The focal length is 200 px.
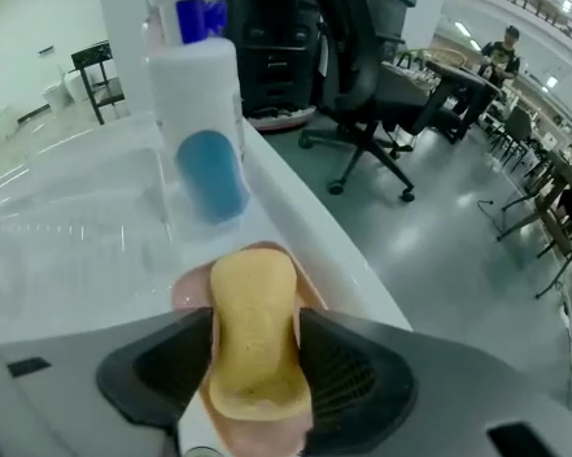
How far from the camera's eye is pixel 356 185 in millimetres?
966

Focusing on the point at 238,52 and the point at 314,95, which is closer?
the point at 238,52

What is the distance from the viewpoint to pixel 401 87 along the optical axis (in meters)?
0.678

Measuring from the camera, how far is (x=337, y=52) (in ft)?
1.804

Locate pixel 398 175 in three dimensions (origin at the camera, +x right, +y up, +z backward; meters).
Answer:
(0.567, 0.252, -0.903)

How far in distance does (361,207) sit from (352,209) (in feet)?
0.177

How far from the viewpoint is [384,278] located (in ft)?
2.426

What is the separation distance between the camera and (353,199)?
2.991 ft

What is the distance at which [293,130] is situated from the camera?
1140 mm

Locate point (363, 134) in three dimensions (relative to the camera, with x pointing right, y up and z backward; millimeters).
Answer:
(403, 466, -907)

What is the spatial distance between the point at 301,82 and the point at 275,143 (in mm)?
394

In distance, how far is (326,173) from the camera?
0.973 m

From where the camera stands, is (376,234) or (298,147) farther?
(298,147)

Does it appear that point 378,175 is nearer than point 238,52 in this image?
No

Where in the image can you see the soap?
[250,304]

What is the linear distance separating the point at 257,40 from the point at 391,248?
3.626 feet

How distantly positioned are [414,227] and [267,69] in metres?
1.065

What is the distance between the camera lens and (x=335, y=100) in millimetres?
659
